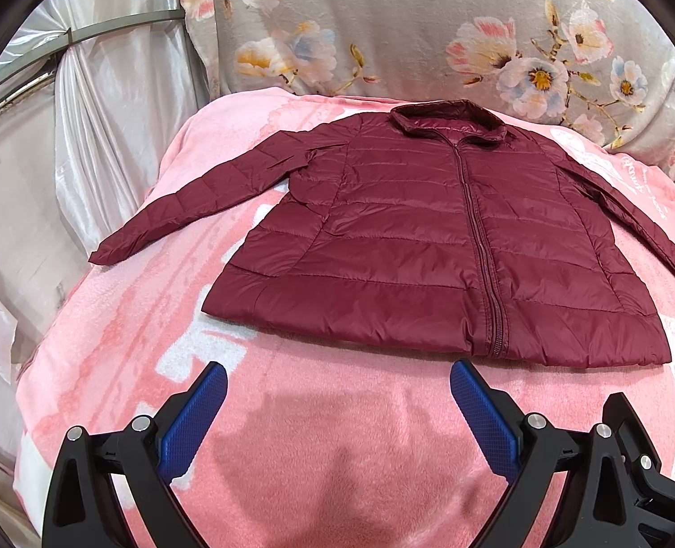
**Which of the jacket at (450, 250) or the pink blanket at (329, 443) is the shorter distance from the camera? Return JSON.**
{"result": "pink blanket"}

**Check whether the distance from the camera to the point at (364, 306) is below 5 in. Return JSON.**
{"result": false}

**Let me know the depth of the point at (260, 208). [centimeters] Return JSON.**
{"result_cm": 37.6}

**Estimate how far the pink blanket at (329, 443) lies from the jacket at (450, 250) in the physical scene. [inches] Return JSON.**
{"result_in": 7.8}

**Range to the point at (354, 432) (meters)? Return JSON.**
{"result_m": 0.174}

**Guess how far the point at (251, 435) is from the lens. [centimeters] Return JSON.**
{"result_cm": 17.8}

